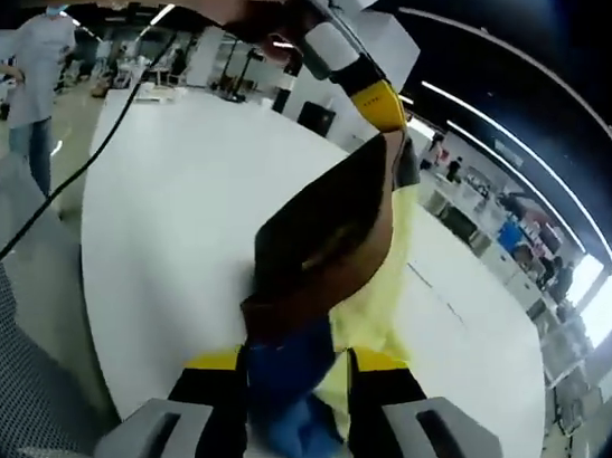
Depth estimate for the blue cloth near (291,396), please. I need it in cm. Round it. Estimated at 17 centimeters.
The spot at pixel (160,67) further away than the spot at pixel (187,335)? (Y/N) Y
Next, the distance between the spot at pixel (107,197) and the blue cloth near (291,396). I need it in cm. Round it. Best guess: 40 centimeters.
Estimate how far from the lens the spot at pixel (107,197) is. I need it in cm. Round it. Roughly 29 centimeters.
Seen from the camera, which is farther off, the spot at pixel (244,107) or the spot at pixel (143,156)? My answer is the spot at pixel (244,107).
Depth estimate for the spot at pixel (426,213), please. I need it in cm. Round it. It's about 98 centimeters away.
